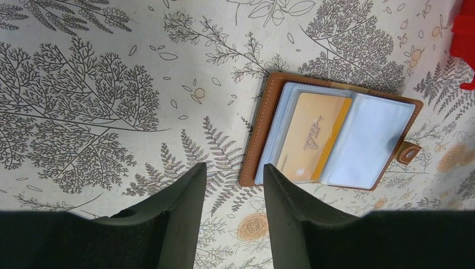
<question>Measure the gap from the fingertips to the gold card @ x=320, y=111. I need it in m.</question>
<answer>0.093m from the fingertips.</answer>
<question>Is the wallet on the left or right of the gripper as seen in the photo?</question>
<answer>It's right for the wallet.</answer>
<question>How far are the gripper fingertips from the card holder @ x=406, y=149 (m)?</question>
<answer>Around 0.168m to the card holder @ x=406, y=149.</answer>
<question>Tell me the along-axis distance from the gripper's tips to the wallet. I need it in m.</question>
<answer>0.056m more.</answer>
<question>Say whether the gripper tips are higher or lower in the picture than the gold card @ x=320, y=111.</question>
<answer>In the picture, the gripper tips appear lower than the gold card @ x=320, y=111.</answer>
